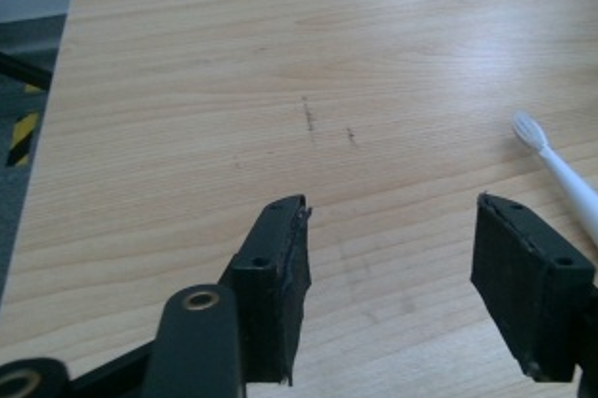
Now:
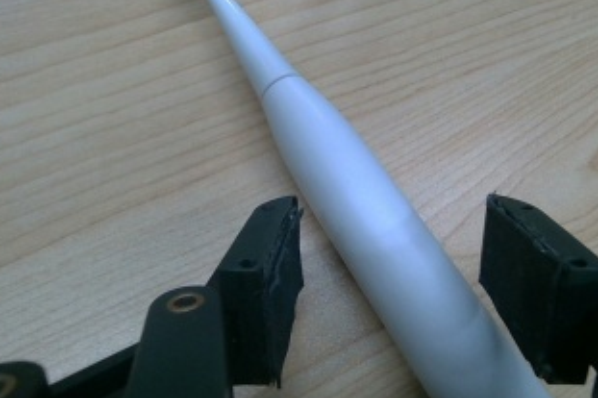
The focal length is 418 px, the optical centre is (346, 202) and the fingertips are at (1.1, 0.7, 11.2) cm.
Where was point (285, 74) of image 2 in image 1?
out of view
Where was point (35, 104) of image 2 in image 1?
[426, 225]
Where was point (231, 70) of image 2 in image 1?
[560, 214]
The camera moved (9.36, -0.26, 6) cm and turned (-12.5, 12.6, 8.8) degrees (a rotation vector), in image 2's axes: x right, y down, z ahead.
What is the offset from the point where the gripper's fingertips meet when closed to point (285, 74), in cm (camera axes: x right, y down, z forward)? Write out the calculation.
In image 1: out of view, so can't triangulate
Depth ≈ 11.9 cm
Right of the camera = (x - centre x) * depth / focal length = (285 - 346) * 11.9 / 418 = -1.7 cm
Down from the camera = (y - centre y) * depth / focal length = (74 - 202) * 11.9 / 418 = -3.6 cm
Offset = (right, down, depth) - fingertips = (-1.7, -3.6, 11.9) - (1.1, 0.7, 11.2) = (-2.8, -4.3, 0.7) cm
Between the fingers? no
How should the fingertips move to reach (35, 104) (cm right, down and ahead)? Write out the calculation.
In image 1: (426, 225)
Lens distortion: small
Corrected for the turn = (426, 225) rotated by (12.5, -12.6, -8.8) degrees = (329, 128)
Shift in x = 329 - 35 = 294 px
Pixels from centre = 329 - 346 = -17 px
Depth = (focal length * move right - pixels from centre * move ahead) / shift = (418 * 9.36 - (-17) * 6) / 294 = (3912.48 - (-102)) / 294 = 4014.48 / 294 = 13.7 cm
Right of the camera = (x - centre x) * depth / focal length = (35 - 346) * 13.7 / 418 = -10.2 cm
Down from the camera = (y - centre y) * depth / focal length = (104 - 202) * 13.7 / 418 = -3.2 cm
Offset = (right, down, depth) - fingertips = (-10.2, -3.2, 13.7) - (1.1, 0.7, 11.2) = (-11.3, -3.9, 2.5) cm
Between the fingers? no
